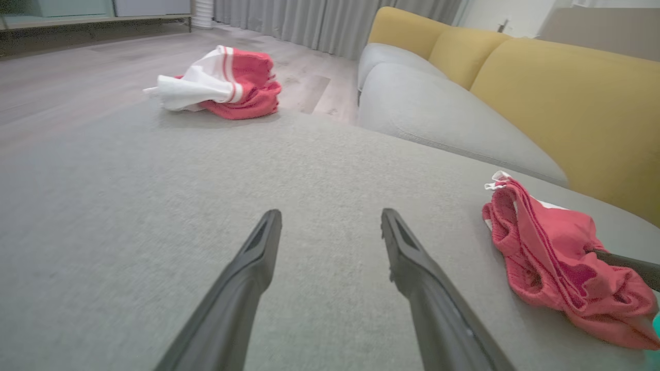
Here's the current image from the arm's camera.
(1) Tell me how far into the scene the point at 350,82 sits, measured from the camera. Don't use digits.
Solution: Ninety-three inches
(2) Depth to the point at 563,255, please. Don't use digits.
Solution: Nine inches
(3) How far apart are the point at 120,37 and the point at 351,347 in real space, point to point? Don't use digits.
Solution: One hundred three inches
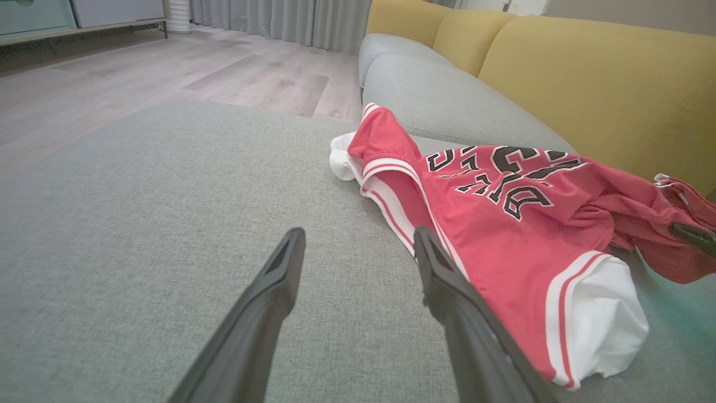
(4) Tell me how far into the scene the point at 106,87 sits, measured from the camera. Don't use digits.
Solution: Fifty-two inches
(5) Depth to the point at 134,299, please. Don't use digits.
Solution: Seven inches
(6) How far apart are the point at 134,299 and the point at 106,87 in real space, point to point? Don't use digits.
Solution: Sixty-nine inches
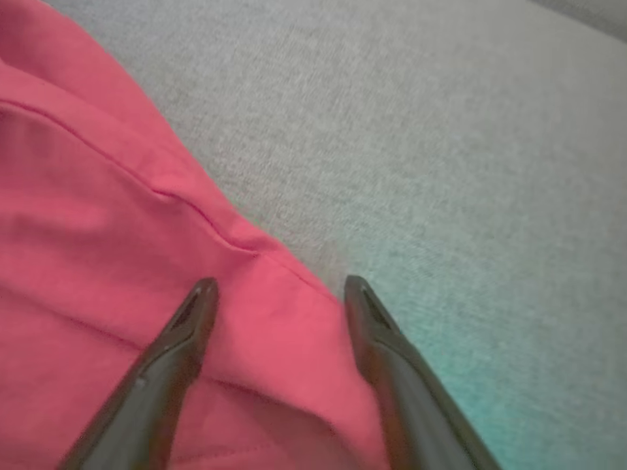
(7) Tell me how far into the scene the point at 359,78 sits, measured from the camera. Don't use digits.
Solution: Six inches
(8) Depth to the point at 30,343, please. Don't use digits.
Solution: Three inches
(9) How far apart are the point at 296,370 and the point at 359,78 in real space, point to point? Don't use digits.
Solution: Five inches
